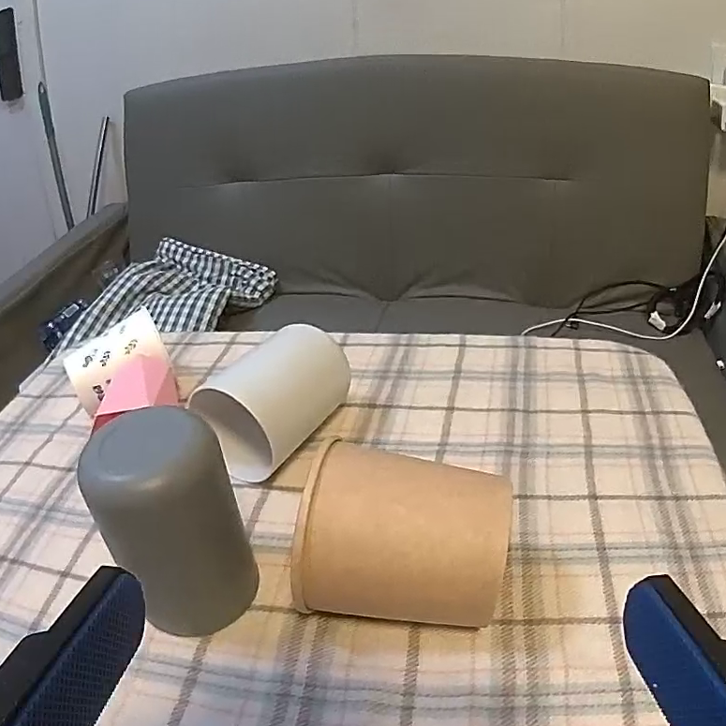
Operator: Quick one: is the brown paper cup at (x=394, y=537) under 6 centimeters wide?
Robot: no
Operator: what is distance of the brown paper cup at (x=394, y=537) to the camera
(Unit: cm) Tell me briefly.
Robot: 22.9 centimeters.
